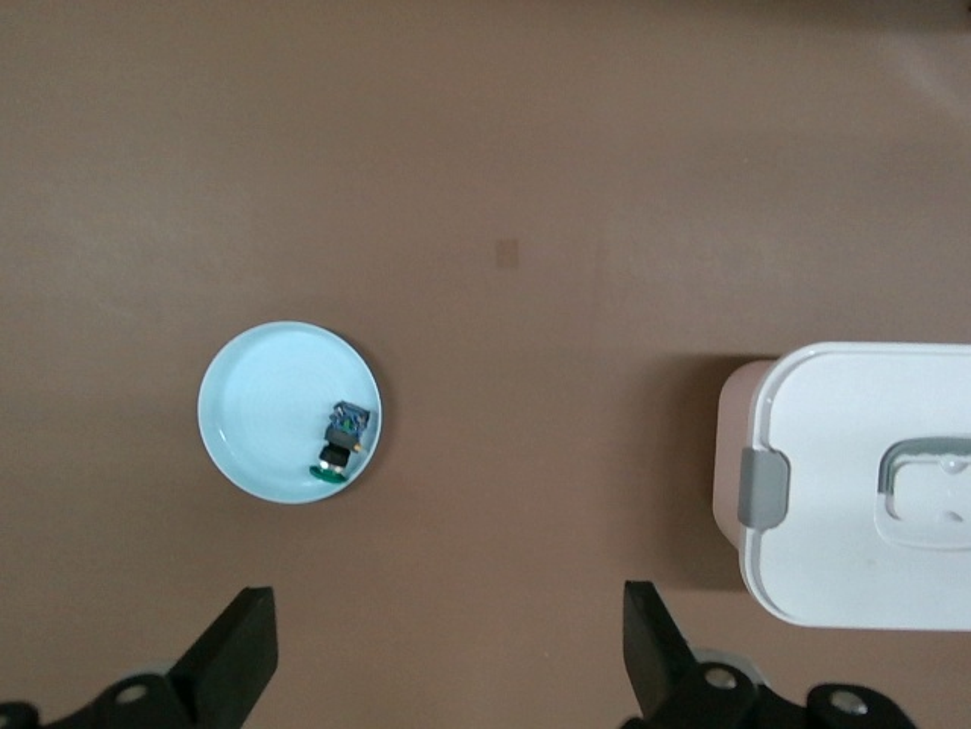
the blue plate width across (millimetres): 188
